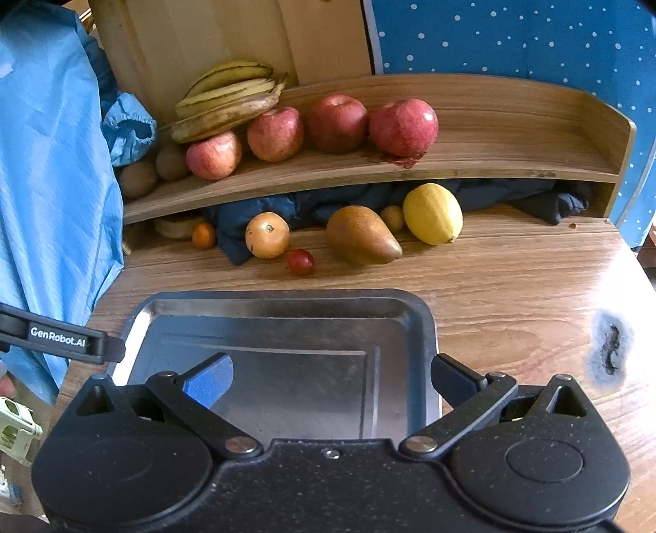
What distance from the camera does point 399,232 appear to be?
0.309 m

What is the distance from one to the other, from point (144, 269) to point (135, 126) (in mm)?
192

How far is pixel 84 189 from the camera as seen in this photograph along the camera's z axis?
0.905 feet

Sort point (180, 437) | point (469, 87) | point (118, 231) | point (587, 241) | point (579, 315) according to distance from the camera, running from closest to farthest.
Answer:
point (180, 437) → point (579, 315) → point (587, 241) → point (469, 87) → point (118, 231)

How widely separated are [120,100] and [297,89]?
23.4 cm

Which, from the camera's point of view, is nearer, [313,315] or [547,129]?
[313,315]

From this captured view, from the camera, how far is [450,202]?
258mm

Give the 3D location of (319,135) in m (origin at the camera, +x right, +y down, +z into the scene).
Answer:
(-0.012, -0.151, 0.290)

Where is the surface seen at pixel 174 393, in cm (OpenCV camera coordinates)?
(-4.3, 3.1, 7.3)

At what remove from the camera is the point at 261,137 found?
287 mm

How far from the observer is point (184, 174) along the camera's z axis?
343 millimetres

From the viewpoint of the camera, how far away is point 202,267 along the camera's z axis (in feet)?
1.093

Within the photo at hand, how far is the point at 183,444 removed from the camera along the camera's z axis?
52mm

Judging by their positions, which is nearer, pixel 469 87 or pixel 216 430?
pixel 216 430

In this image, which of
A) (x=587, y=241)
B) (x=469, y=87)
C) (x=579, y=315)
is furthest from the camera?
(x=469, y=87)

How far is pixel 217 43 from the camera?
0.269m

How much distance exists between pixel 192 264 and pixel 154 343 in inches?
4.30

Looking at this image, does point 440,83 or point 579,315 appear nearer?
point 579,315

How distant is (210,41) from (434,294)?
1.264 ft

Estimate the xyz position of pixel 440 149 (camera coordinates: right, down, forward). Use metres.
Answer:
(0.113, -0.139, 0.285)

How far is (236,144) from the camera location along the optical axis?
30.3 cm

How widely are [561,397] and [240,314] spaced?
253 mm

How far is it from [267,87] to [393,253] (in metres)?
0.236
